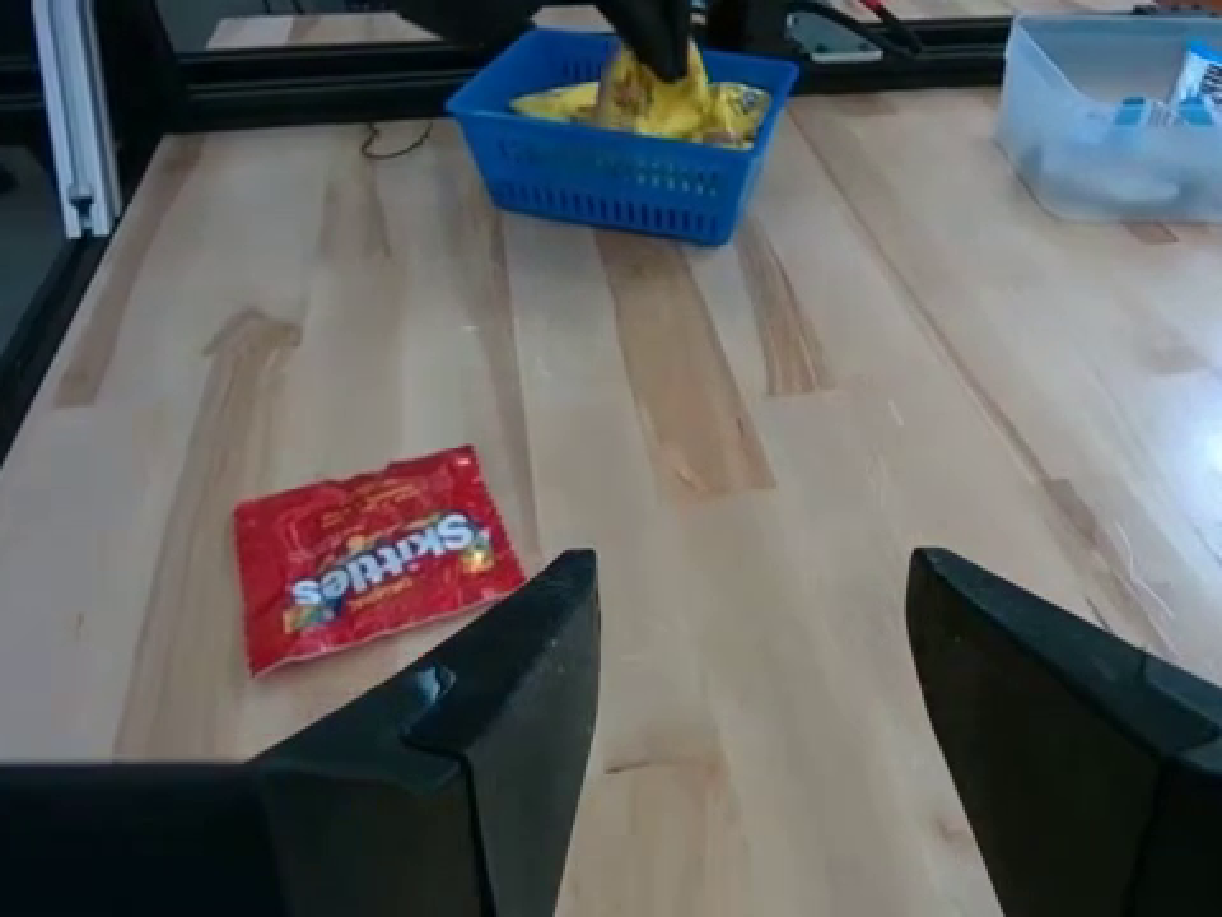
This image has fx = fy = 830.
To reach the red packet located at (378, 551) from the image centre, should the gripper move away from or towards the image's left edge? towards
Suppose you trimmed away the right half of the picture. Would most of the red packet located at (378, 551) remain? yes
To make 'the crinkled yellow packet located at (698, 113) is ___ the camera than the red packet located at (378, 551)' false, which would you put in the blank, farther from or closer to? closer to
